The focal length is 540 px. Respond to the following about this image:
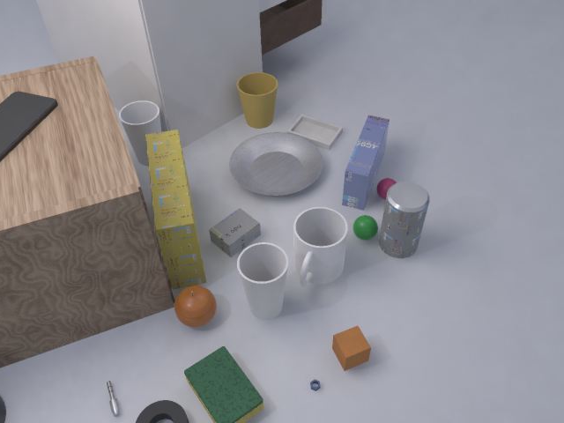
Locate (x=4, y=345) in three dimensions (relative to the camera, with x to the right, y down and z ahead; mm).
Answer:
(-379, 184, 748)

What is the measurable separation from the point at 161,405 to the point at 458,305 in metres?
0.462

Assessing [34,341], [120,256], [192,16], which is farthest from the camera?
[192,16]

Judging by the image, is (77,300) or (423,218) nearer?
(77,300)

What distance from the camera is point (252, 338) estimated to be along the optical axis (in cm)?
79.8

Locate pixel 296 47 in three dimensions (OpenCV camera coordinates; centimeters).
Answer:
(3.7, -41.4, 135.3)

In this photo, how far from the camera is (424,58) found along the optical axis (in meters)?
1.309

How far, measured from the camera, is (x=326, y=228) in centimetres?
88.0

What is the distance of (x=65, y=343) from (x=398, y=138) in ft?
2.372

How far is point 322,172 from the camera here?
103.9cm

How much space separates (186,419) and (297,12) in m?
0.836

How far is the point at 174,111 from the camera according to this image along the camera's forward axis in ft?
3.366

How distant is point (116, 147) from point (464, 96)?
2.680 ft

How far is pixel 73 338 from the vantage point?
79.6 cm

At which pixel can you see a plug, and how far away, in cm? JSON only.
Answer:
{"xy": [113, 400], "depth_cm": 72.8}

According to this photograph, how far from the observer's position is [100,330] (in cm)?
80.6

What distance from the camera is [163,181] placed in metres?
0.820

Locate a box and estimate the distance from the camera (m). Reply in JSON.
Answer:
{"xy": [234, 232], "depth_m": 0.898}

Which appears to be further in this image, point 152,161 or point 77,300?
point 152,161
